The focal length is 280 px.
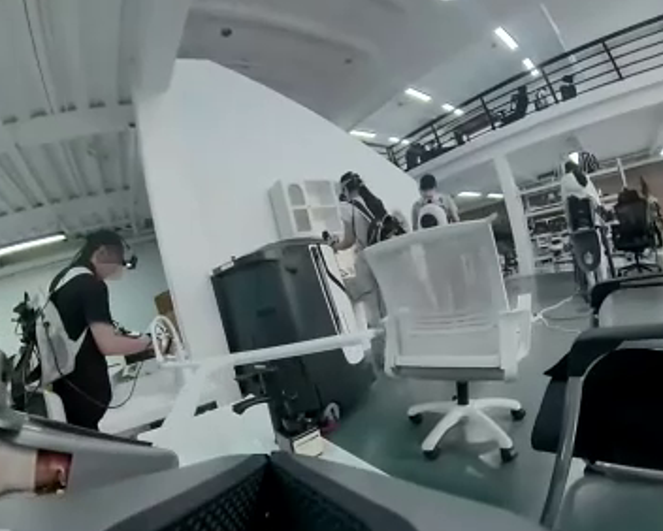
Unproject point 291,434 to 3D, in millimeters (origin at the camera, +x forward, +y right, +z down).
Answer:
(466, -66, 311)

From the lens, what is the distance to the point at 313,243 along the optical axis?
1.613 m

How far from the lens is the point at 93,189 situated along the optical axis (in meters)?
2.714

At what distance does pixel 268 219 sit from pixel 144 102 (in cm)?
154.5

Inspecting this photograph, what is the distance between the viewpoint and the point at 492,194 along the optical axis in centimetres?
614.2

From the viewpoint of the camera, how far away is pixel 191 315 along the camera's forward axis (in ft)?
4.958

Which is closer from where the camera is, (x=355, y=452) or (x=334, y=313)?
(x=355, y=452)

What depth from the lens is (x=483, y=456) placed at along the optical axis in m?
0.918

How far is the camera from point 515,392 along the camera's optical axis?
4.327 ft

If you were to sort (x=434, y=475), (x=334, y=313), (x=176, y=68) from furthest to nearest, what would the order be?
(x=176, y=68) → (x=334, y=313) → (x=434, y=475)

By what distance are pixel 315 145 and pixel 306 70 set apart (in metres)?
3.629

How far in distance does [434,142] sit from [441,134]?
31.4 cm

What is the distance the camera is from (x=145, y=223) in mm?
3875

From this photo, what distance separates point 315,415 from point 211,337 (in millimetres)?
759

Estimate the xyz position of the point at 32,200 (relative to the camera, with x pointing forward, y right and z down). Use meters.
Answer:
(2.284, -3.466, -0.965)

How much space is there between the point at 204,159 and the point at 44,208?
2.290 m

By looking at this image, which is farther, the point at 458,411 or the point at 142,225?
the point at 142,225

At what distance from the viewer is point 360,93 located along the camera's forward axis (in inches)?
244.47

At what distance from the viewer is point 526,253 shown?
457.9 cm

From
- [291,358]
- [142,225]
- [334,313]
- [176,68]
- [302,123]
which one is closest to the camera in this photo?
[291,358]

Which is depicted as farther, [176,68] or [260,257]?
[176,68]

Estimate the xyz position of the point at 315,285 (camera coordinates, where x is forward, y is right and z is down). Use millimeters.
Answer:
(1531, -84, 105)

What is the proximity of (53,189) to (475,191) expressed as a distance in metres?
7.262
